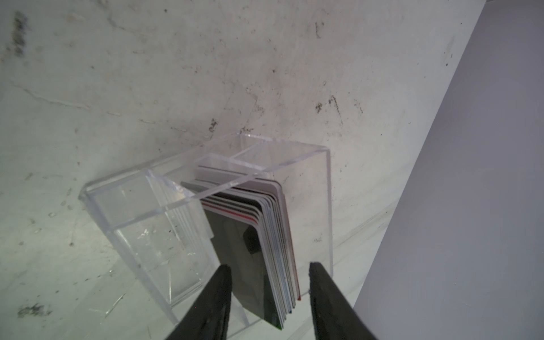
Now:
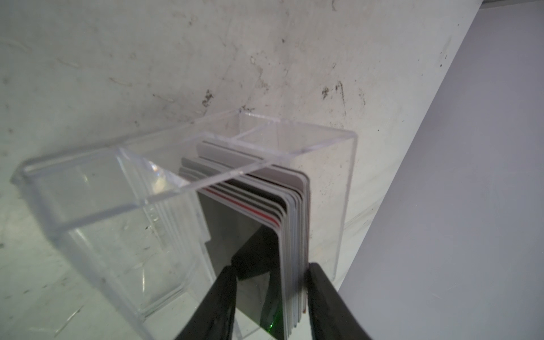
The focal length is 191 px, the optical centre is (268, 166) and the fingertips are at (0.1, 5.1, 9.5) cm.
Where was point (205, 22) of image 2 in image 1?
[207, 68]
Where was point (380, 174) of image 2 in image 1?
[391, 177]
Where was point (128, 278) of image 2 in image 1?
[157, 272]
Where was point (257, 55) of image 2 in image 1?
[251, 86]
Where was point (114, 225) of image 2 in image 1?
[146, 229]
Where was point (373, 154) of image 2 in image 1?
[379, 157]
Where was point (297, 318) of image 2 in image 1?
[290, 305]
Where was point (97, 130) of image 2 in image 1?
[133, 158]
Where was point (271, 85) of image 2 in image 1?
[266, 108]
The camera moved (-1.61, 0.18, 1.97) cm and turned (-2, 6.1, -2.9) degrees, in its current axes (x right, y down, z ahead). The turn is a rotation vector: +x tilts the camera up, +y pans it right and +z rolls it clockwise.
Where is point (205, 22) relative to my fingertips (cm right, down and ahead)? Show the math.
Same point in image 1: (207, 68)
Lens distortion: small
Without the rotation = (207, 68) rotated by (2, -6.1, 2.9) degrees = (188, 52)
Parallax in y = 52 − 22 = 30 px
Pixels from centre = 52 − 166 = -114 px
Depth = (focal length × move down − pixels from centre × move ahead) ÷ parallax = (191 × 0.18 − (-114) × 1.97) ÷ 30 = (34.38 − (-224.58)) ÷ 30 = 258.96 ÷ 30 = 8.6 cm
Right of the camera ≈ -2.8 cm
Down from the camera ≈ -6.0 cm
From the fingertips = (right, down, depth) − fingertips = (-2.8, -6.0, 8.6) − (0.1, 5.1, 9.5) = (-2.9, -11.1, -0.9) cm
Would closing now pinch that exact spot? no
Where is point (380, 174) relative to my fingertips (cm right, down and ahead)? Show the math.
Same point in image 1: (391, 177)
Lens distortion: small
Without the rotation = (391, 177) rotated by (2, -6.1, 2.9) degrees = (363, 175)
Parallax in x = 363 − 380 = -17 px
Pixels from centre = 363 − 268 = 95 px
Depth = (focal length × move right − pixels from centre × move ahead) ÷ parallax = (191 × (-1.61) − 95 × 1.97) ÷ (-17) = (-307.51 − 187.15) ÷ (-17) = -494.66 ÷ (-17) = 29.1 cm
Right of the camera = (x − centre x) × depth ÷ focal length = (380 − 268) × 29.1 ÷ 191 = 17.1 cm
Down from the camera = (y − centre y) × depth ÷ focal length = (174 − 166) × 29.1 ÷ 191 = 1.2 cm
From the fingertips = (right, down, depth) − fingertips = (17.1, 1.2, 29.1) − (0.1, 5.1, 9.5) = (17.0, -3.9, 19.6) cm
Would closing now pinch that exact spot? no
